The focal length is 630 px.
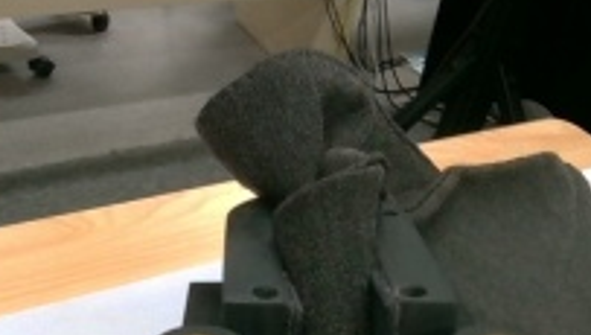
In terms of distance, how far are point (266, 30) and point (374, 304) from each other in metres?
2.001

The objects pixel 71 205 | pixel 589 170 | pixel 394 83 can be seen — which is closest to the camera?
pixel 589 170

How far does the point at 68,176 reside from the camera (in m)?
1.389

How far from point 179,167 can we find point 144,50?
60.0 centimetres

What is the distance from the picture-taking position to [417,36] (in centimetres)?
221.6

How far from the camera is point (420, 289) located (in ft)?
0.274

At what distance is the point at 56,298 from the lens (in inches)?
14.80

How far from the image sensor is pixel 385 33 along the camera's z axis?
6.085 ft

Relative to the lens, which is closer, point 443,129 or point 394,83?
point 443,129

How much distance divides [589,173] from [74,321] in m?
0.441

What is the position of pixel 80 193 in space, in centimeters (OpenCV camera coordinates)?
(-47.2, 5.7, 134.9)

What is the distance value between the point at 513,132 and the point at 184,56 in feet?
4.740

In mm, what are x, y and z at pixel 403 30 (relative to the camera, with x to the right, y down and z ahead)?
(355, -456, 2191)

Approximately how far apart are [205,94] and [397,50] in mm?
675

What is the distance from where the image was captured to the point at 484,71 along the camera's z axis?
1510 millimetres

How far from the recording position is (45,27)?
194.1 centimetres

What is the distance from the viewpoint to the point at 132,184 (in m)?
1.403

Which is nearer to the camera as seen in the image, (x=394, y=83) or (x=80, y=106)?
(x=80, y=106)

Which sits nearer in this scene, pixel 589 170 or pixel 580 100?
pixel 589 170

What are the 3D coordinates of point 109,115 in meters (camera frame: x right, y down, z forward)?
(-0.484, -0.135, 1.616)

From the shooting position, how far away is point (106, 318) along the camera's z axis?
0.348 meters

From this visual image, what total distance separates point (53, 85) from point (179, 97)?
1.110 ft

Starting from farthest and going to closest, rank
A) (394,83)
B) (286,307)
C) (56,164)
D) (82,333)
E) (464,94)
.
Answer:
(394,83), (464,94), (56,164), (82,333), (286,307)
